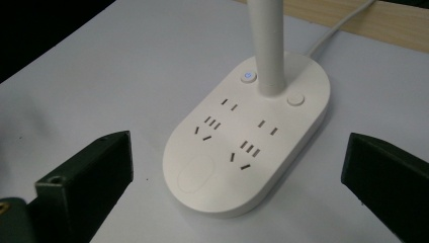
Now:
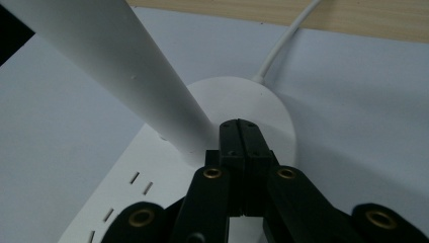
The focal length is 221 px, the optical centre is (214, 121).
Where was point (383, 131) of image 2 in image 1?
[382, 99]
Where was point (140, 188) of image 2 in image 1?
[228, 107]
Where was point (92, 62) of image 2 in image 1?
[263, 21]
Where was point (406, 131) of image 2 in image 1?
[396, 100]
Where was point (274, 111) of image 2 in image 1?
[319, 74]
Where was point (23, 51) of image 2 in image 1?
[103, 13]
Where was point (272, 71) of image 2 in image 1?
[315, 55]
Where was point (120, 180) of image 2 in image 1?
[214, 102]
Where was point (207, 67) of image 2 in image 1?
hidden
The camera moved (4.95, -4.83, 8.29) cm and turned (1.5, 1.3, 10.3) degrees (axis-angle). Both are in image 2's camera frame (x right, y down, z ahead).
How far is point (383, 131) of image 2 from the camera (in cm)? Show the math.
Match in image 1: (382, 99)
Lens distortion: small
With the camera's turn undone = (382, 99) rotated by (-1.5, -1.3, -10.3) degrees = (368, 77)
Parallax in y = 77 - 131 = -54 px
Pixels from centre = 77 - 121 = -44 px
Depth = (focal length × move down - pixels from centre × move ahead) / parallax = (221 × (-4.83) - (-44) × 8.29) / (-54) = (-1067.43 - (-364.76)) / (-54) = -702.67 / (-54) = 13.0 cm
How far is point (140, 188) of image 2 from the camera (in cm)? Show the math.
Match in image 1: (228, 107)
Lens distortion: small
With the camera's turn undone = (228, 107) rotated by (-1.5, -1.3, -10.3) degrees = (221, 111)
Parallax in x = 221 - 140 = 81 px
Pixels from centre = 221 - 214 = 7 px
Depth = (focal length × move right - pixels from centre × move ahead) / parallax = (221 × 4.95 - 7 × 8.29) / 81 = (1093.95 - 58.03) / 81 = 1035.92 / 81 = 12.8 cm
